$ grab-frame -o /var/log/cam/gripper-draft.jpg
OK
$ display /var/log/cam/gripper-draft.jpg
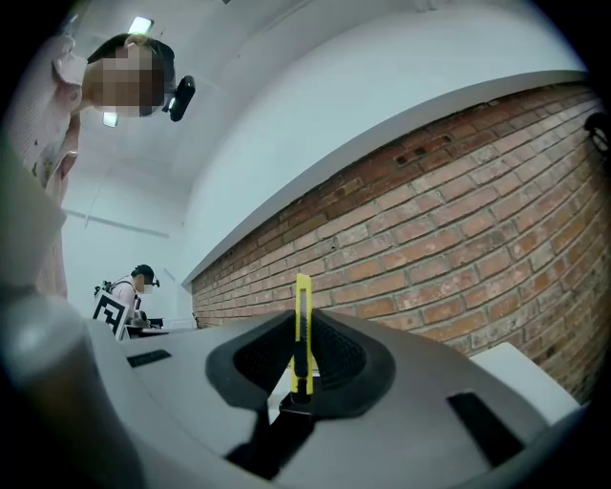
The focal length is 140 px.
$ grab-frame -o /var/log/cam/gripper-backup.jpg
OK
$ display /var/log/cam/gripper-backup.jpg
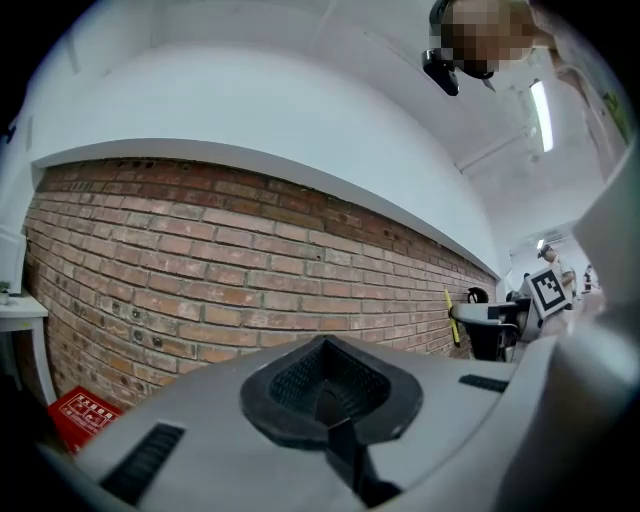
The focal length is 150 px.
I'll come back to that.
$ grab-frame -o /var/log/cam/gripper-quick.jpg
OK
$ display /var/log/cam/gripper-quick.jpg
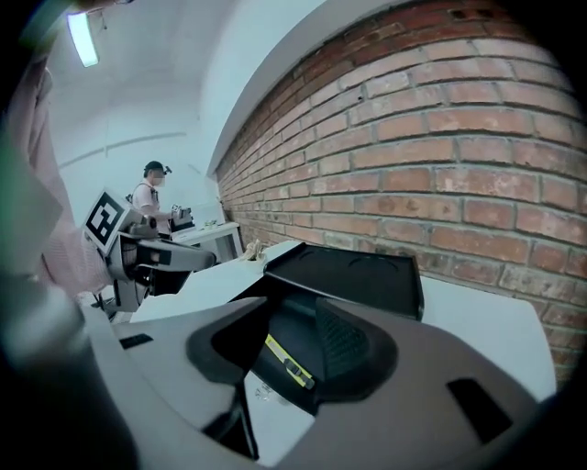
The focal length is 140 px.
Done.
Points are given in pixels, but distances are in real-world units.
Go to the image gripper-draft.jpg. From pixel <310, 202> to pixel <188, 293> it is 196.1 centimetres.
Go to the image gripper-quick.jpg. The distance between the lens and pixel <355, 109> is 26.7 centimetres.
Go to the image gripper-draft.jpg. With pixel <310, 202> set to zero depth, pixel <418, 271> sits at -26.7 centimetres.
